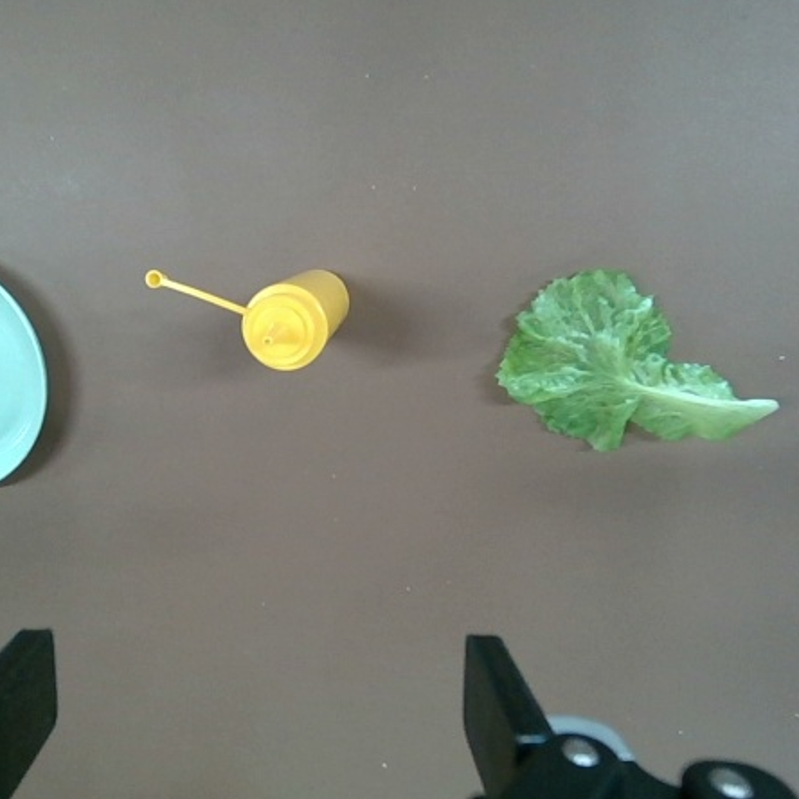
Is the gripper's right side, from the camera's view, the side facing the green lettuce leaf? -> Yes.
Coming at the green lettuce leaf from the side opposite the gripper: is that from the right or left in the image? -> Right.
